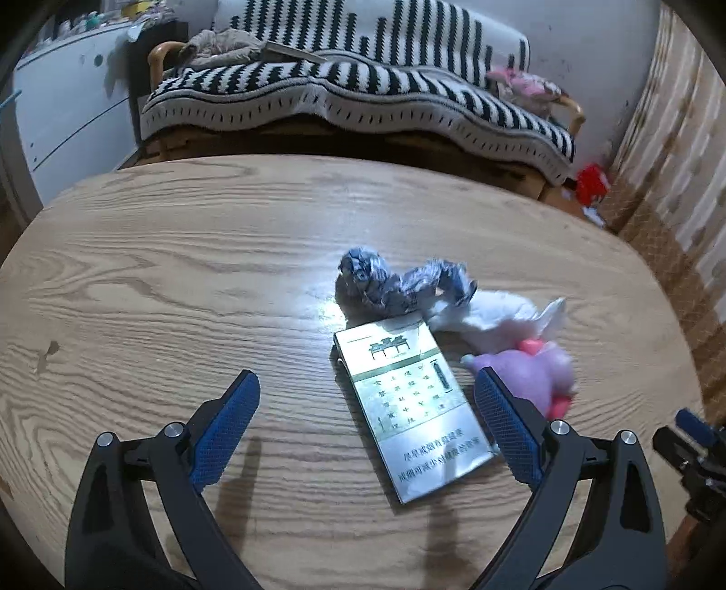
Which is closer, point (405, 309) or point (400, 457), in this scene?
point (400, 457)

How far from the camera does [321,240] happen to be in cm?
21.9

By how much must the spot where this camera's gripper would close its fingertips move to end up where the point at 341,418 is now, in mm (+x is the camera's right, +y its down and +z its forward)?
(-12, 33, 10)

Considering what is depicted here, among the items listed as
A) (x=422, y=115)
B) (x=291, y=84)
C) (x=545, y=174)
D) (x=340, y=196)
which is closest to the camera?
(x=340, y=196)

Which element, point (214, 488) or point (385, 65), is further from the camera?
point (385, 65)

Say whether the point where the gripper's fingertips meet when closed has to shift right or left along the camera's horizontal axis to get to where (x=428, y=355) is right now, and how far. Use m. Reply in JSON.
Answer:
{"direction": "right", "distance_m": 0.037}

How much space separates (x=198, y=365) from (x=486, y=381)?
0.510 ft

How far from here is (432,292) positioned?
0.162 meters

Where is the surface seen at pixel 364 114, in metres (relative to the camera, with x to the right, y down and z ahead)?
(0.000, -0.529, 0.700)

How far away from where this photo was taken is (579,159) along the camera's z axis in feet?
4.853

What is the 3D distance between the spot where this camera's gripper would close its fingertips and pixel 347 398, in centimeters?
3.1

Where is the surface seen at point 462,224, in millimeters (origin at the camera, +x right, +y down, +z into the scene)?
(100, -70, 266)

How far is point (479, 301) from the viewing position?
0.556 ft

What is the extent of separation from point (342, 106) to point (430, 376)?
2.619 feet

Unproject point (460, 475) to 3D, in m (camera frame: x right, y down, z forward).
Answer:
(0.050, 0.094, 0.116)

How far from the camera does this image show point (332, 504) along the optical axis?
4.35 inches

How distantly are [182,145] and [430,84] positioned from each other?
33.75 inches

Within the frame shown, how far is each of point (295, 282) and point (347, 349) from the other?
0.221ft

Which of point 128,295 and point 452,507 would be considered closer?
point 452,507

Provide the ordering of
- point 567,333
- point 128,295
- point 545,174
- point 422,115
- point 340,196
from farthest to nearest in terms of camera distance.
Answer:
point 545,174 → point 422,115 → point 340,196 → point 567,333 → point 128,295

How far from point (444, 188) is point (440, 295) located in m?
0.197

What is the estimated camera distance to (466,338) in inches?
6.66

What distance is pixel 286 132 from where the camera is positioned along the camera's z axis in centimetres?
72.4

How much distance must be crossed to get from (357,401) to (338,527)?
73mm

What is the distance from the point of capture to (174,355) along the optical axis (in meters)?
0.142

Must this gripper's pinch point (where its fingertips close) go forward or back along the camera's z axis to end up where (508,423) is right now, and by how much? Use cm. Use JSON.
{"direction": "back", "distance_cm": 5.1}

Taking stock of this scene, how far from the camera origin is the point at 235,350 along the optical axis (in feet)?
0.503
